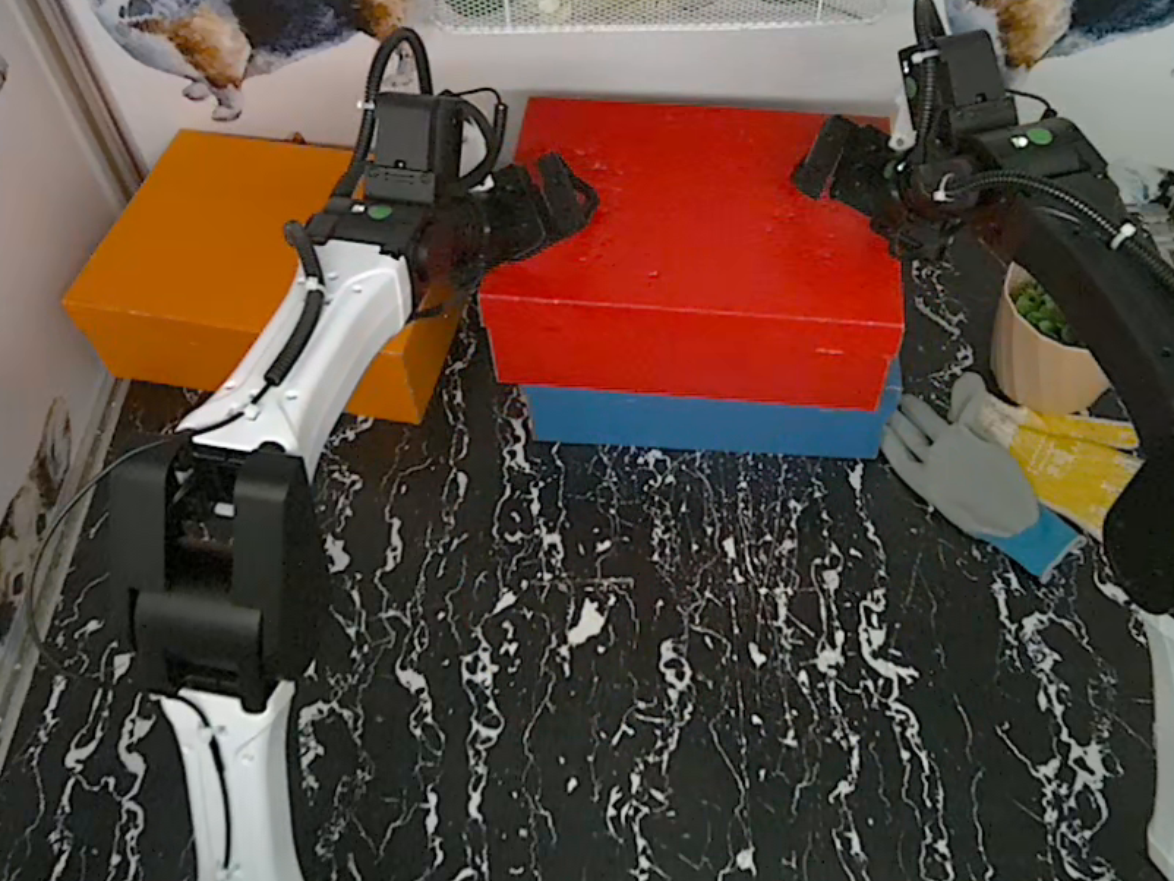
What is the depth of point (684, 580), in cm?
95.7
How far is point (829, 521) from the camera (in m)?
0.996
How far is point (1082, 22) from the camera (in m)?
1.107
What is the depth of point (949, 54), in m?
0.738
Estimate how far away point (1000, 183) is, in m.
0.669
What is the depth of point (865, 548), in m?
0.980
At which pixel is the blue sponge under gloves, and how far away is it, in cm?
(1047, 540), 97.4 cm
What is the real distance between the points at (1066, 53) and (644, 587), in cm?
69.3
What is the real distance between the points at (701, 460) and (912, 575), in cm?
21.7
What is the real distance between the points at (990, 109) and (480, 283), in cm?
40.8
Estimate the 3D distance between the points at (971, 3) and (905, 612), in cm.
59.4
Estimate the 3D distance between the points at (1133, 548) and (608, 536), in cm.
49.4
